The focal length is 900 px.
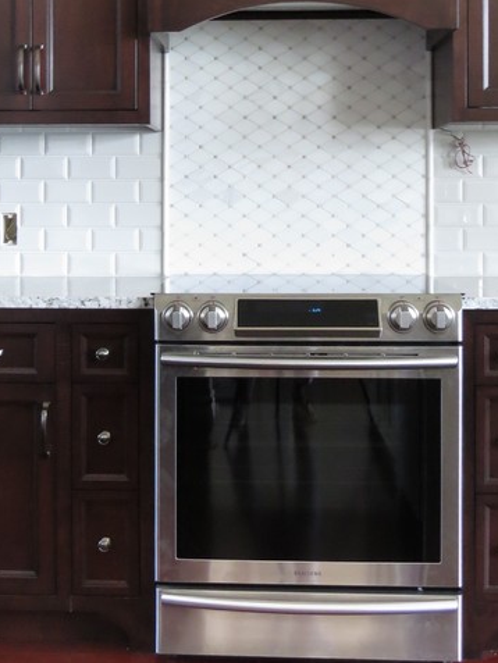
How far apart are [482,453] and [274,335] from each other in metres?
0.66

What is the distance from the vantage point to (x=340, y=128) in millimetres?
3031

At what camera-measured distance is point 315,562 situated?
255 cm

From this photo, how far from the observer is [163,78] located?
118 inches

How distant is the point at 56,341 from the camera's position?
2.53 metres

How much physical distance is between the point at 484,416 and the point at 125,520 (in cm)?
104

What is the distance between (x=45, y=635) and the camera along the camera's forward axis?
2694mm

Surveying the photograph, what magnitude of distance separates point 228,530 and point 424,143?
144cm

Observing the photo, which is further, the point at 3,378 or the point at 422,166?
the point at 422,166

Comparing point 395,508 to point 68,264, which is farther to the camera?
point 68,264

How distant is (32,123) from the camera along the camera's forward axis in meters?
2.72

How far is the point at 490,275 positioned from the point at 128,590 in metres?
1.53

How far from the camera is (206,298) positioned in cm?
244

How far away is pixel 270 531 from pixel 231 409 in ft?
1.15

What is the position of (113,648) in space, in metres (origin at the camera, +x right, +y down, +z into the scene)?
(-0.39, 0.88, 2.68)

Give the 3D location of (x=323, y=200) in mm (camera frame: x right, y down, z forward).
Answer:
(256, -451, 3063)

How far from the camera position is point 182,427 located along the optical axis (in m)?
2.51

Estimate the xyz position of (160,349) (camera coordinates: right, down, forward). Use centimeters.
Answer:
(-24, 5, 247)

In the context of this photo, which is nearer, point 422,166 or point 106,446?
point 106,446

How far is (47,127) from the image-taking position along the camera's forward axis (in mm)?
2778

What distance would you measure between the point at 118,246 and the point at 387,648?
4.92 feet
